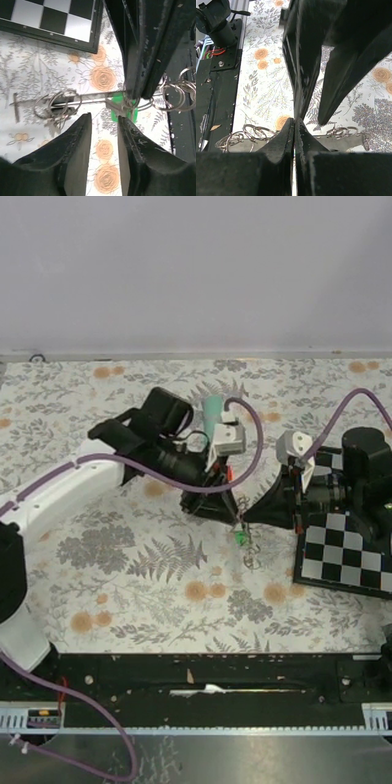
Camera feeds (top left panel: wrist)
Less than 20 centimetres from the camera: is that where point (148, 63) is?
Yes.
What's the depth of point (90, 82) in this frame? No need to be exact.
34 centimetres.
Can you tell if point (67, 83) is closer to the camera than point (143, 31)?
No.
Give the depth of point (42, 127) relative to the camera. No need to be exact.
30 centimetres.
